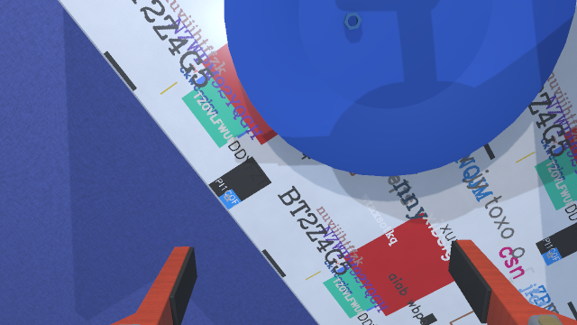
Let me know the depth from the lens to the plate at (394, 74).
10.8in, roughly.
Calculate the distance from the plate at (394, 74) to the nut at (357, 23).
1.7in or so.
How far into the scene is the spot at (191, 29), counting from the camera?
Maybe 10.6in.
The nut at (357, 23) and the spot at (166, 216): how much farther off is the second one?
That's about 30.0in.
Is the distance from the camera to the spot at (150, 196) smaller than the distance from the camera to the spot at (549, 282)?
nope
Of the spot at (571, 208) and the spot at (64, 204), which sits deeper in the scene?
Farther: the spot at (64, 204)
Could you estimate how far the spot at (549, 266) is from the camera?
Somewhere near 13.0in.
